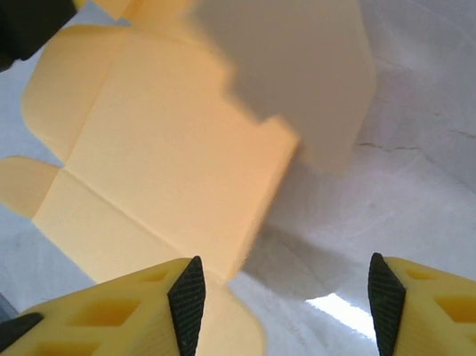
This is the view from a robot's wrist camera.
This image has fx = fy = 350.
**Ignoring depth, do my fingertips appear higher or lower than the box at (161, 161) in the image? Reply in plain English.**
The fingertips are lower in the image.

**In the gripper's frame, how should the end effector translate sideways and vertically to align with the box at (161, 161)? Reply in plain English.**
The alignment correction needed for the box at (161, 161) in gripper coordinates is 0.069 m left and 0.023 m down.

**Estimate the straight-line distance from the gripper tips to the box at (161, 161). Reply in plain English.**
The Euclidean distance from the gripper fingertips to the box at (161, 161) is 0.127 m.

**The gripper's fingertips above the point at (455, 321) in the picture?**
Yes.

